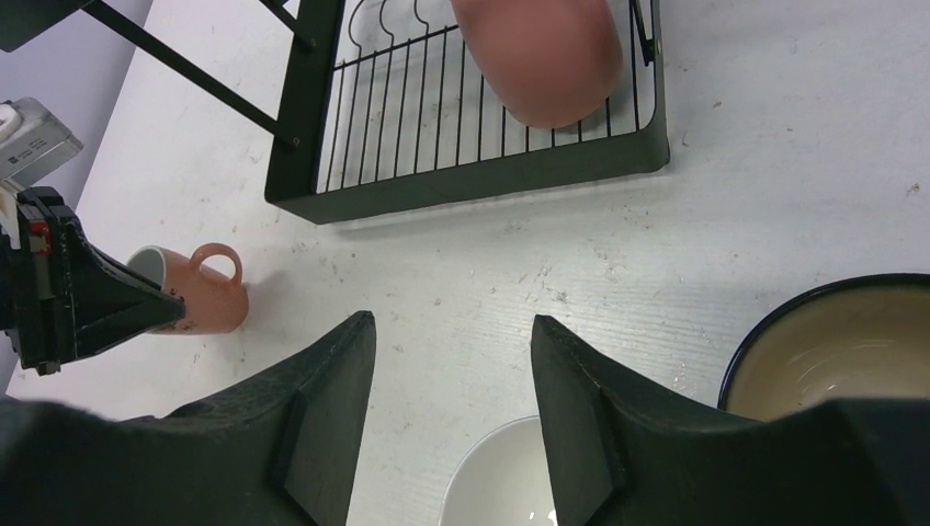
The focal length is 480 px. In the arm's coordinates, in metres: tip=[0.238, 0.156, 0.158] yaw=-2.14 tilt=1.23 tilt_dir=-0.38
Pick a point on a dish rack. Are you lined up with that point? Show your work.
Dish rack: at (411, 141)
Going straight down, the gripper lands at: (583, 365)
Offset right in the image ≈ -0.129 m
Offset up in the image ≈ 0.191 m
Image right, in the arm's axes = (cos(yaw), sin(yaw)) = (cos(-2.14), sin(-2.14)) = (-0.539, -0.842)
Image up, in the arm's axes = (-sin(yaw), cos(yaw)) = (0.842, -0.539)
Move = offset right * image right + offset up * image up = -0.129 * (-0.539, -0.842) + 0.191 * (0.842, -0.539) = (0.230, 0.006) m
New position = tip + move = (0.238, 0.156) + (0.230, 0.006) = (0.468, 0.162) m
Distance to move = sqrt(0.230^2 + 0.006^2) = 0.230 m
Lined up (within 0.02 m)? 0.230 >= 0.02, so no
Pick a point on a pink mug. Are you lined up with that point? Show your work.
Pink mug: at (544, 43)
Going straight down, the gripper lands at: (583, 365)
Offset right in the image ≈ 0.017 m (measured parallel to the ground, though from here the point appears left of the landing spot)
Offset up in the image ≈ 0.153 m
Image right, in the arm's axes = (cos(yaw), sin(yaw)) = (cos(-2.14), sin(-2.14)) = (-0.539, -0.842)
Image up, in the arm's axes = (-sin(yaw), cos(yaw)) = (0.842, -0.539)
Move = offset right * image right + offset up * image up = 0.017 * (-0.539, -0.842) + 0.153 * (0.842, -0.539) = (0.120, -0.097) m
New position = tip + move = (0.238, 0.156) + (0.120, -0.097) = (0.358, 0.059) m
Distance to move = sqrt(0.120^2 + (-0.097)^2) = 0.154 m
Lined up (within 0.02 m)? 0.154 >= 0.02, so no
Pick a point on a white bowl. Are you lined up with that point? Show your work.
White bowl: at (498, 492)
Going straight down, the gripper lands at: (583, 365)
Offset right in the image ≈ -0.038 m
Offset up in the image ≈ -0.066 m
Image right, in the arm's axes = (cos(yaw), sin(yaw)) = (cos(-2.14), sin(-2.14)) = (-0.539, -0.842)
Image up, in the arm's axes = (-sin(yaw), cos(yaw)) = (0.842, -0.539)
Move = offset right * image right + offset up * image up = -0.038 * (-0.539, -0.842) + (-0.066) * (0.842, -0.539) = (-0.035, 0.068) m
New position = tip + move = (0.238, 0.156) + (-0.035, 0.068) = (0.203, 0.224) m
Distance to move = sqrt((-0.035)^2 + 0.068^2) = 0.076 m
Lined up (within 0.02 m)? 0.076 >= 0.02, so no
